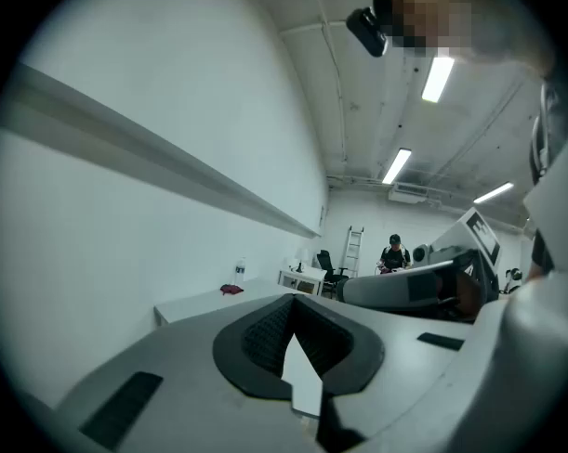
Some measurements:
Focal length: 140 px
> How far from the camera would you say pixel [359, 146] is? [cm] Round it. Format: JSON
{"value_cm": 228}
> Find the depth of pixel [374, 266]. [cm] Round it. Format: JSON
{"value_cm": 359}
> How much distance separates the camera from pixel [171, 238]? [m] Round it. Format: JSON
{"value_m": 0.55}
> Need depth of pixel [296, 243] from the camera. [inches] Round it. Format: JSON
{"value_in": 93}
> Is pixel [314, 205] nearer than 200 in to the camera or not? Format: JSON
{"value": true}
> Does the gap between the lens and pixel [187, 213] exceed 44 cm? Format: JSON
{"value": true}
